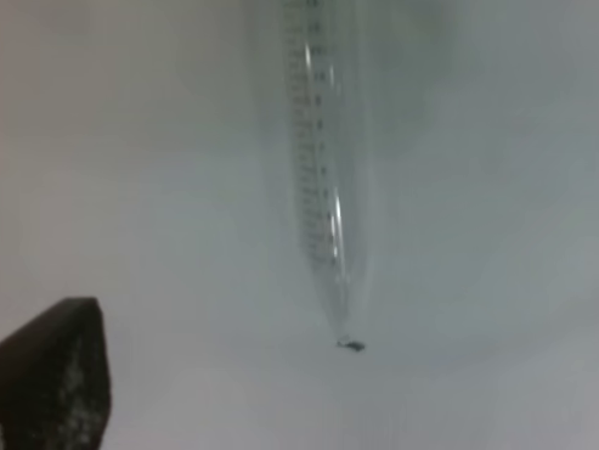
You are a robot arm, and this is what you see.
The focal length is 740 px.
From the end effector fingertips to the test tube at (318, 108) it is 3.8 inches.
